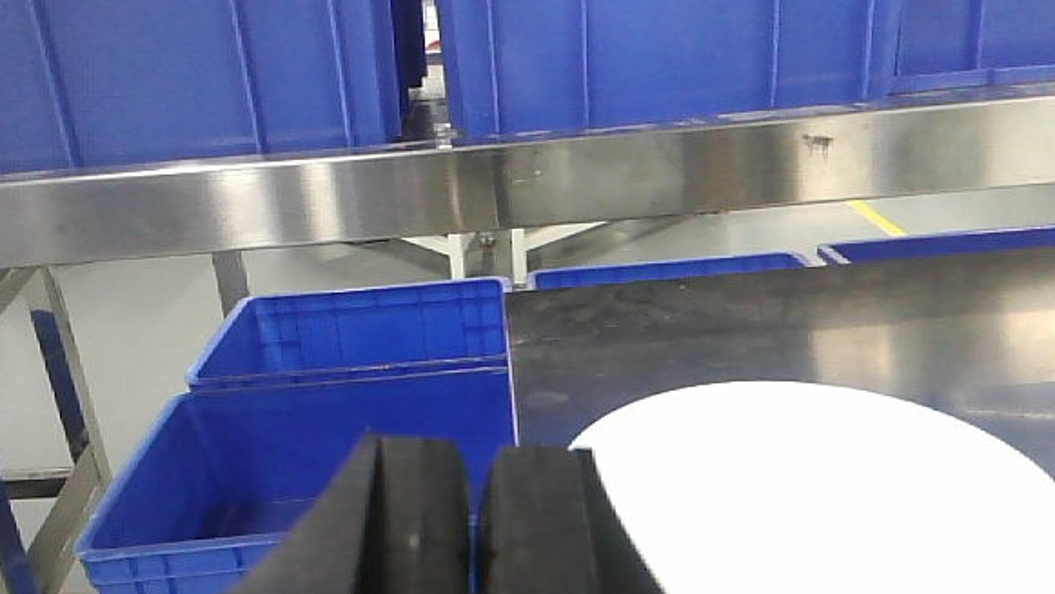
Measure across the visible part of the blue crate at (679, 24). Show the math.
Real span ≈ 32.6 cm
Edges: (442, 24), (896, 24)
Apparent span = 896 - 442 = 454 px
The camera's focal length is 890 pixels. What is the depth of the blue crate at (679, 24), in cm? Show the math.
Distance = focal length · real span / apparent span = 890 · 32.6 / 454 = 63.9 cm
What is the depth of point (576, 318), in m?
0.575
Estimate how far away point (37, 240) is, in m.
0.616
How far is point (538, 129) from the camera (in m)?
0.685
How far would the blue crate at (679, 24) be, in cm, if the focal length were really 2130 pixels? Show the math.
Distance = focal length · real span / apparent span = 2130 · 32.6 / 454 = 152.9 cm
